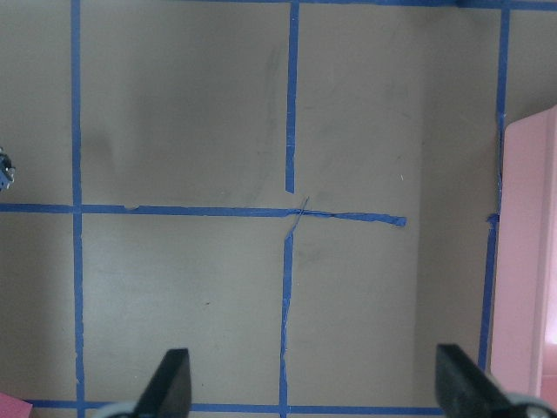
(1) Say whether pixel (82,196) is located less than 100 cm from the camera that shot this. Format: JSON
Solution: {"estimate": true}
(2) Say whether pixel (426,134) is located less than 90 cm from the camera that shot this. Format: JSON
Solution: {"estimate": true}
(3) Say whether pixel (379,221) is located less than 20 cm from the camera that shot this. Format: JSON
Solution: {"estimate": false}
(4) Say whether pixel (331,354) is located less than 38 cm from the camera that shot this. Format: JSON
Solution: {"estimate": false}
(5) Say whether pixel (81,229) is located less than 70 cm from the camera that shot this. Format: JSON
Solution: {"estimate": true}
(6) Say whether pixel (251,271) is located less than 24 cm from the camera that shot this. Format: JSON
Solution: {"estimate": false}
